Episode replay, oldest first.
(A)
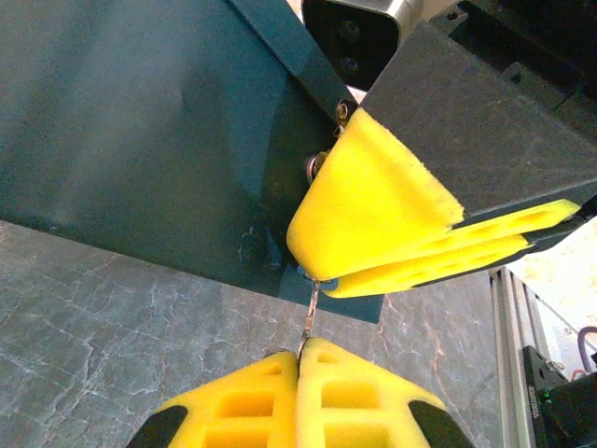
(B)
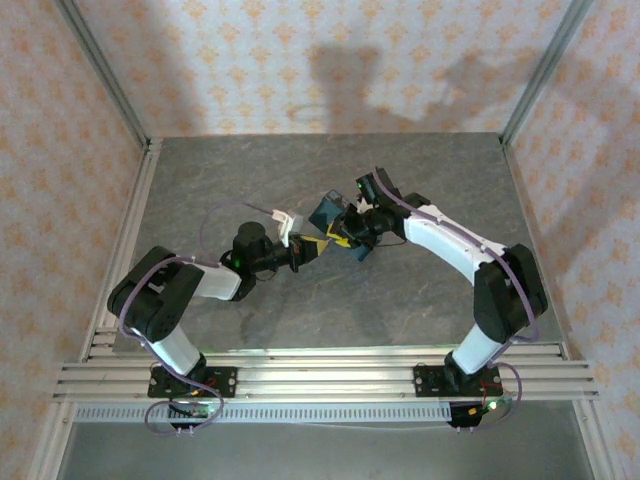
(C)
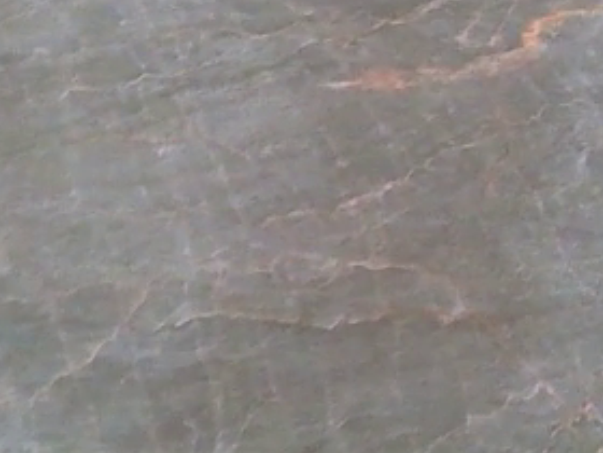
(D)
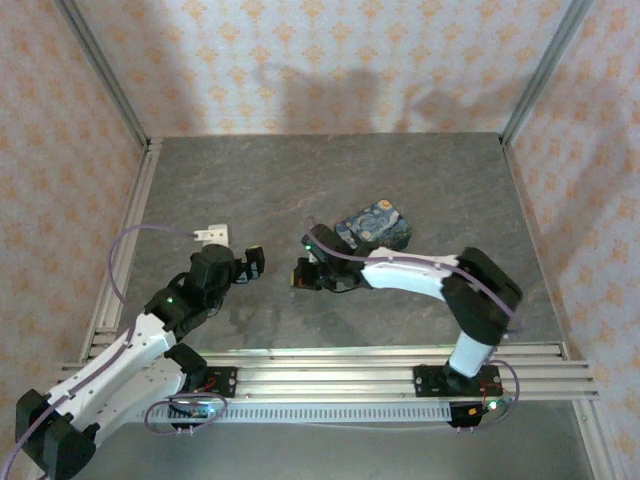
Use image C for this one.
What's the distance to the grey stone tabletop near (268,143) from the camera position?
Depth: 31.3 cm.
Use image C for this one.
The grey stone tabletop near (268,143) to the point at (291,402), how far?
Looks like 9.9 cm.
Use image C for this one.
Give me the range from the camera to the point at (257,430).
Close to 25.8 cm.
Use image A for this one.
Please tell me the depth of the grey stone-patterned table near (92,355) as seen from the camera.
Close to 17.6 cm.
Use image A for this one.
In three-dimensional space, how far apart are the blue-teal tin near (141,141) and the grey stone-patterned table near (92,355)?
They're about 15.0 cm apart.
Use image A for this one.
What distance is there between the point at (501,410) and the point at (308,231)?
About 36.9 cm.
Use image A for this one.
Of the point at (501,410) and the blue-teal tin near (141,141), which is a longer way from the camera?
It's the point at (501,410).
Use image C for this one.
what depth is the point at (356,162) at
Roughly 31.5 cm from the viewpoint.
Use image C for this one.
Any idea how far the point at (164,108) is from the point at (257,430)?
Straight line: 12.5 cm.
